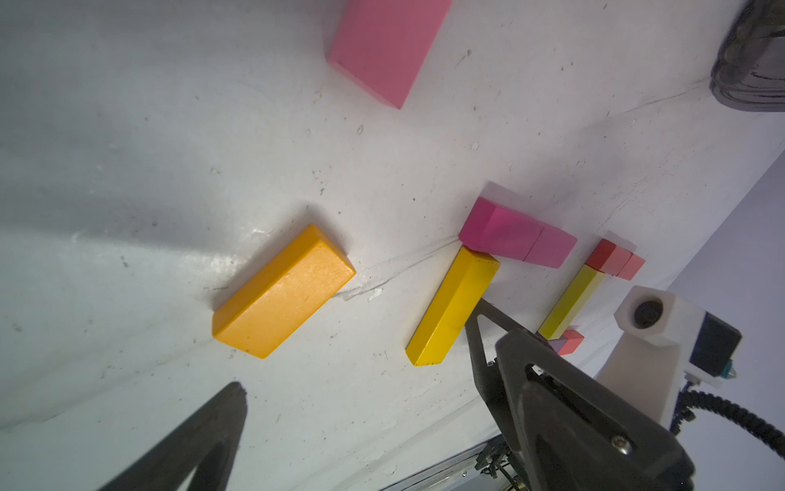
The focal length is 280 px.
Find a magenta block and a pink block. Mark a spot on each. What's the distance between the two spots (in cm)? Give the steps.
Magenta block: pixel (554, 244), depth ≈ 21.0 cm
Pink block: pixel (385, 36), depth ≈ 9.2 cm
Gap across the image ≈ 14.5 cm
Depth gap = 21.0 - 9.2 = 11.8 cm
Straight-line distance = √(gap across the image² + depth gap²) = √(14.5² + 11.8²) = 18.7 cm
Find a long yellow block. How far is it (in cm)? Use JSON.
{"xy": [587, 280], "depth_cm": 29.2}
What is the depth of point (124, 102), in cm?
8.1
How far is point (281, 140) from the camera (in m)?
0.104
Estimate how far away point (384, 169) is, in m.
0.130
